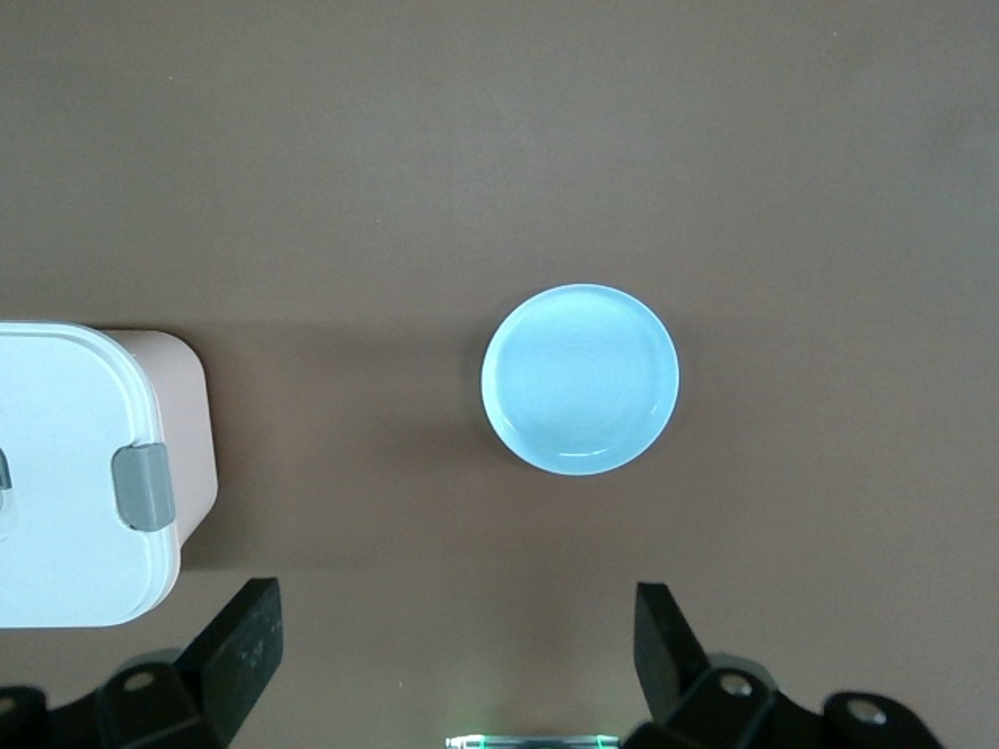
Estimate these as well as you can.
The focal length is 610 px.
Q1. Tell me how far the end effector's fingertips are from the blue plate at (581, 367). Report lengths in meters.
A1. ~0.426m

